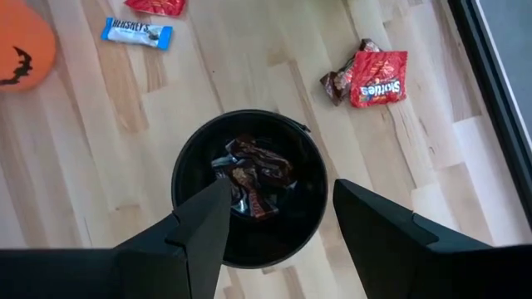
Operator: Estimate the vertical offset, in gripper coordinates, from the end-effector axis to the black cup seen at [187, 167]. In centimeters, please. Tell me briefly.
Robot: Shift 5.8 cm down.
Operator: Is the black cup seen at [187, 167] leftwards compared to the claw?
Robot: Yes.
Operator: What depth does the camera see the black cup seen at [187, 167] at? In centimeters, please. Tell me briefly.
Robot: It's 27.2 cm away.
